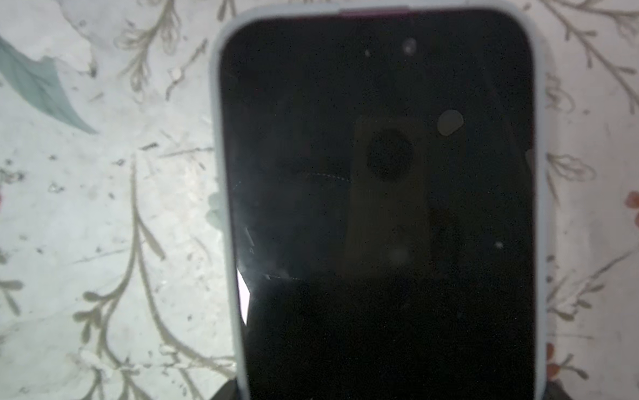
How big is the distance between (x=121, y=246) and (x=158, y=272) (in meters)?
0.011

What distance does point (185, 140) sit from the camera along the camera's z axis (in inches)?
3.94

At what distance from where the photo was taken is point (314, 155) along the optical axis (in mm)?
86

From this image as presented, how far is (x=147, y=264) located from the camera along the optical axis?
0.346 feet

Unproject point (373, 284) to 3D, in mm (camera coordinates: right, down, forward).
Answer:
(14, 19, 87)

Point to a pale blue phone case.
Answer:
(543, 217)

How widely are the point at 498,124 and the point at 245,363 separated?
0.082 m

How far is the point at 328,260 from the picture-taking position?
89 millimetres

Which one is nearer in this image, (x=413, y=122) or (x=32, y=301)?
(x=413, y=122)

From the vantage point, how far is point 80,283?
109 mm

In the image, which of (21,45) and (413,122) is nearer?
(413,122)

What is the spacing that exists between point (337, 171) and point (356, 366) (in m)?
0.045

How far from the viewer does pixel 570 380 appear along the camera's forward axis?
0.291ft

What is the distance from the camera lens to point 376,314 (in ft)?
0.288

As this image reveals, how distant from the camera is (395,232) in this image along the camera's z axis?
0.085 m

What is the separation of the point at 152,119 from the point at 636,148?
0.408 ft

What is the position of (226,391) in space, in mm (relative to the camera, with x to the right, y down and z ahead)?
(-21, 42, 93)
